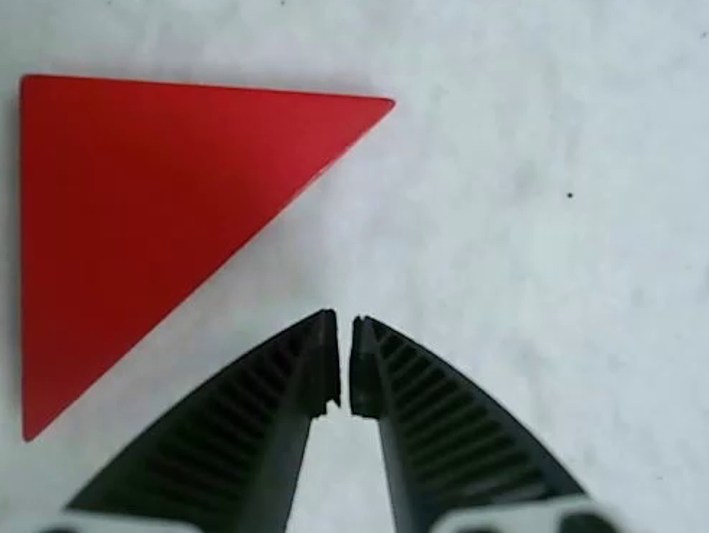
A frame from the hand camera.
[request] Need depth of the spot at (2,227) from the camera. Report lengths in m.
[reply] 0.128 m
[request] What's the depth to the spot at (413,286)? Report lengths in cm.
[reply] 14.3 cm
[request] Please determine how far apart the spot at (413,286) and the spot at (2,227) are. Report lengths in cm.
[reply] 8.3 cm
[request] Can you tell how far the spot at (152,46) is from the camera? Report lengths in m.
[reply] 0.127 m
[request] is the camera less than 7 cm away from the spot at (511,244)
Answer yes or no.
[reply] no
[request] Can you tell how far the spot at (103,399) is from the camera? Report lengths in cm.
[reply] 13.6 cm
